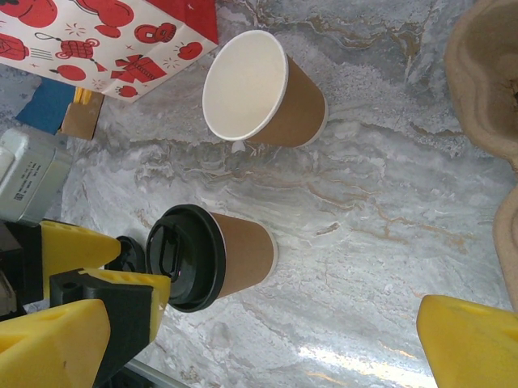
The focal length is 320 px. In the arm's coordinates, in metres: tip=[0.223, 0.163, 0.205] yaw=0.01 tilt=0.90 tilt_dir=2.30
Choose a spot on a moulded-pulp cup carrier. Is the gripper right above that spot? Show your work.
Moulded-pulp cup carrier: at (486, 81)
Where the gripper would land: (423, 274)
Error right in the picture ≈ 0.058 m
Error up in the picture ≈ 0.114 m
Picture right, in the arm's axes = (cos(yaw), sin(yaw)) = (cos(0.01), sin(0.01)) = (1.000, 0.010)
Picture up, in the arm's axes = (-sin(yaw), cos(yaw)) = (-0.010, 1.000)
Move = error right · picture right + error up · picture up = 0.058 · (1.000, 0.010) + 0.114 · (-0.010, 1.000) = (0.057, 0.115) m
New position = tip + move = (0.223, 0.163) + (0.057, 0.115) = (0.280, 0.278) m
Distance to move = √(0.057² + 0.115²) = 0.128 m
Lined up (within 0.02 m)? 0.128 ≥ 0.02, so no
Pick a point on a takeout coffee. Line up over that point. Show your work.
Takeout coffee: at (239, 259)
Where the gripper would land: (423, 274)
Error right in the picture ≈ -0.119 m
Error up in the picture ≈ 0.014 m
Picture right, in the arm's axes = (cos(yaw), sin(yaw)) = (cos(0.01), sin(0.01)) = (1.000, 0.010)
Picture up, in the arm's axes = (-sin(yaw), cos(yaw)) = (-0.010, 1.000)
Move = error right · picture right + error up · picture up = -0.119 · (1.000, 0.010) + 0.014 · (-0.010, 1.000) = (-0.119, 0.013) m
New position = tip + move = (0.223, 0.163) + (-0.119, 0.013) = (0.104, 0.176) m
Distance to move = √((-0.119)² + 0.013²) = 0.120 m
Already lined up (within 0.02 m)? 0.120 ≥ 0.02, so no
